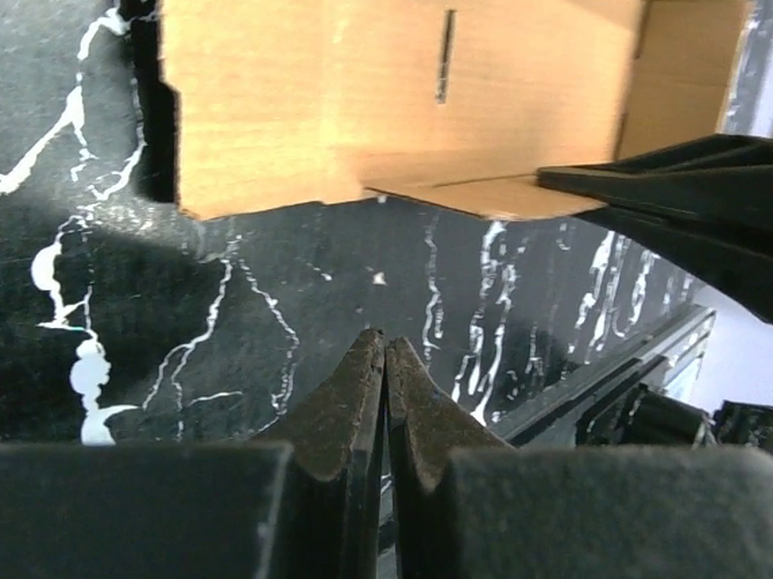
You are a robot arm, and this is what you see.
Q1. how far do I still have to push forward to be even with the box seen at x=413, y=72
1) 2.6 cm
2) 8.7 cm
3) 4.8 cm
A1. 2)

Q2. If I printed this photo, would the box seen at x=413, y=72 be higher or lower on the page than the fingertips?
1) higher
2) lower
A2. 1)

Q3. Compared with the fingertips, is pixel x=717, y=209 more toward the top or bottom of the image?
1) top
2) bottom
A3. 1)

